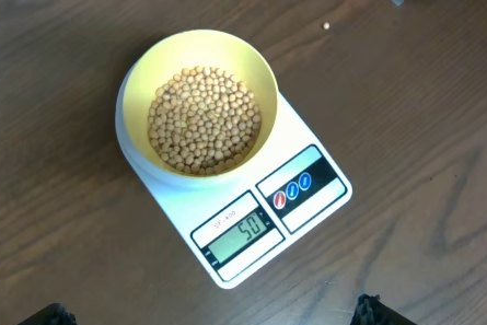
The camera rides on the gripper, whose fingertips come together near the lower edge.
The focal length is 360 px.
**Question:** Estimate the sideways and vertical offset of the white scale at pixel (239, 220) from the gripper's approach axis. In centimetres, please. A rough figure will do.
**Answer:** right by 2 centimetres, down by 9 centimetres

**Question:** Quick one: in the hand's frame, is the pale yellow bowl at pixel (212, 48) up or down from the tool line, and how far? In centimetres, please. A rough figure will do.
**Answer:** up by 5 centimetres

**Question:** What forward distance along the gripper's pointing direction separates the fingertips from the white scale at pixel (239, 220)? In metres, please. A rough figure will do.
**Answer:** 0.21 metres

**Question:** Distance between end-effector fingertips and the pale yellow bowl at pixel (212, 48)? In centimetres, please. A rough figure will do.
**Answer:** 25 centimetres

